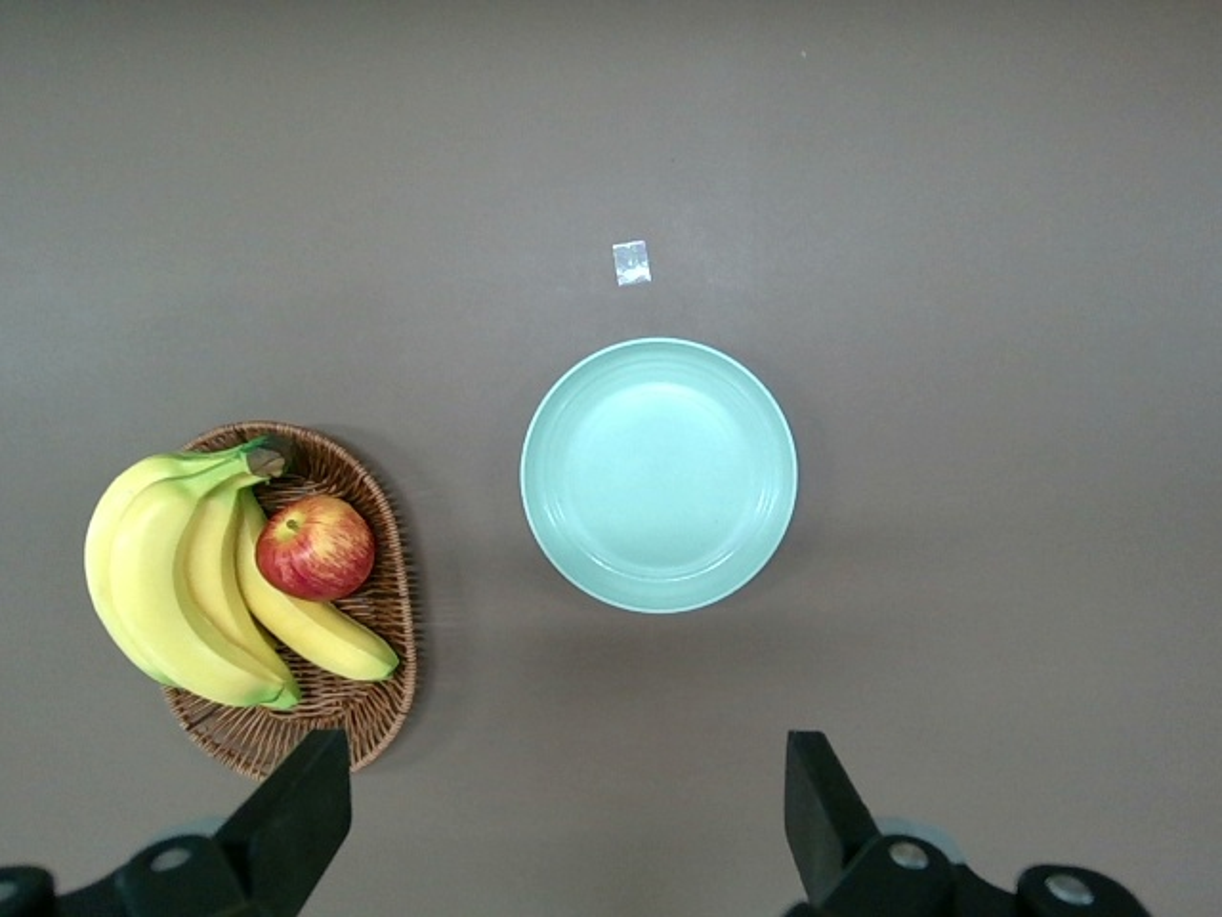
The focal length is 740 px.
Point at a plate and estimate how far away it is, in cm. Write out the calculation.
Pixel: (659, 459)
Edges: (520, 475), (797, 475)
Span in the image = 797 − 520 = 277 px
True span ≈ 19.7 cm
Depth = focal length × true span ÷ span in the image = 740 × 19.7 ÷ 277 = 52.6 cm
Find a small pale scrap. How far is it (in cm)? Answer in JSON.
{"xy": [631, 253], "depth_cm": 53.6}
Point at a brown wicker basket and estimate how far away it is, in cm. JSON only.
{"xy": [249, 740], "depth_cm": 57.7}
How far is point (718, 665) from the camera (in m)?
0.564
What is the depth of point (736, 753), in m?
0.570
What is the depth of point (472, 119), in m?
0.534
